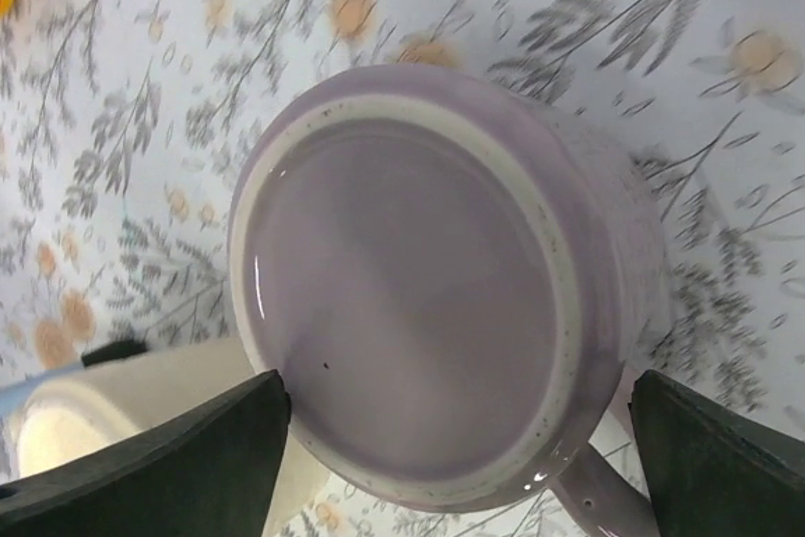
Longest side of the lavender mug near (449, 287) — how long, in m? A rough figure will do.

0.13

Teleop here, how wide is the lavender mug near (449, 287) so I can set the jaws, in m? A rough figure will do.

0.09

please estimate depth for the lavender mug near (449, 287)
(in m) A rough figure will do.

0.12

